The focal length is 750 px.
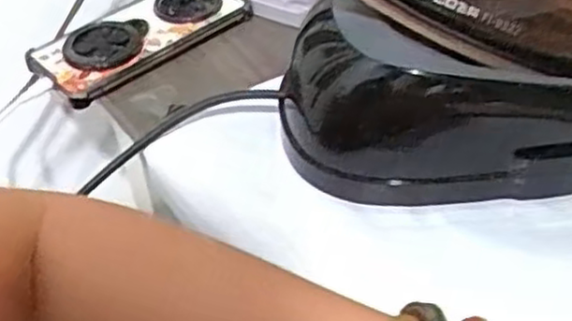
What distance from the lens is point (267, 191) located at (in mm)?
481

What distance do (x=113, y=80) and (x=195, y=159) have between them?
0.096 m

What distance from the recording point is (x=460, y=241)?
1.453 feet

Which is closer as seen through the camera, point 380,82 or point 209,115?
point 380,82

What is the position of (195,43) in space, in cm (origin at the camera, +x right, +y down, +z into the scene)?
(-7.2, -9.3, 59.7)

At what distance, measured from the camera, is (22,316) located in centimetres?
30.5

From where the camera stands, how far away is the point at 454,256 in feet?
1.464

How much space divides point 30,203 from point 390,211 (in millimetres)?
216

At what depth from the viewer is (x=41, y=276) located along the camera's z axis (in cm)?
30.5

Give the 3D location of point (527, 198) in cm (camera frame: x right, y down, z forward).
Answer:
(14.7, 2.3, 44.9)

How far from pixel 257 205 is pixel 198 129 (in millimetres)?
72

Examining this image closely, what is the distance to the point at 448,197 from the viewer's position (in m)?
0.448

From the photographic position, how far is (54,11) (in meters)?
0.594

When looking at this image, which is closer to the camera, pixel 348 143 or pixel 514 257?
pixel 514 257

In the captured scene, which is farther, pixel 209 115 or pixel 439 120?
pixel 209 115

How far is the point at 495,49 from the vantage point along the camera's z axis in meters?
0.416

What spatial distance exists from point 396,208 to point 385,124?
5.4 centimetres

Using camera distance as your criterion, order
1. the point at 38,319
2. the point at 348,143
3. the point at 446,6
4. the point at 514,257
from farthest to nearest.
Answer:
the point at 348,143 > the point at 514,257 > the point at 446,6 > the point at 38,319

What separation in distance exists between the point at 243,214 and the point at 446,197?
13.0cm

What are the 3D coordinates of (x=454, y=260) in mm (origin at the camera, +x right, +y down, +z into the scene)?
(102, 61, 447)

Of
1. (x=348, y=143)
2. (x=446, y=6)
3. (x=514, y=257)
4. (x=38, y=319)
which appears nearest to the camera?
(x=38, y=319)

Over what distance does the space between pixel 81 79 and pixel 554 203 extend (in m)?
0.338

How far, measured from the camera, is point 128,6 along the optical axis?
61.4cm
